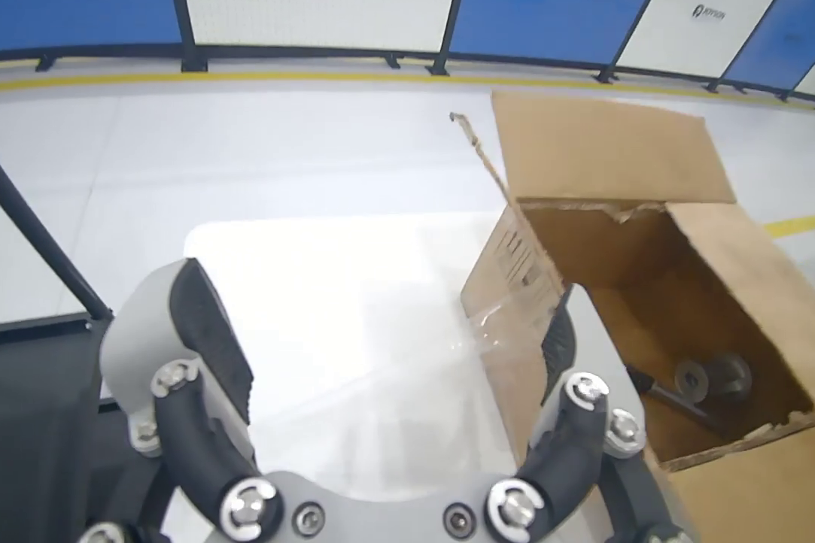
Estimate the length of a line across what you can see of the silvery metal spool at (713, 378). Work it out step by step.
True span ≈ 4.1 cm
Edge pixels: (712, 359), (714, 397)
Span in pixels = √((714 − 712)² + (397 − 359)²) = 38 px
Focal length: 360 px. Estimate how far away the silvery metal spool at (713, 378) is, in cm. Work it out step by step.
Distance = focal length × true span / span in pixels = 360 × 4.1 / 38 = 38.8 cm
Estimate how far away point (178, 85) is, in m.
1.797
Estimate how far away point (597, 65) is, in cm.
264.8
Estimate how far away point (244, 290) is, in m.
0.415
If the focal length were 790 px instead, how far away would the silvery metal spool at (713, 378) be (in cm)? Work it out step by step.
Distance = focal length × true span / span in pixels = 790 × 4.1 / 38 = 85.2 cm
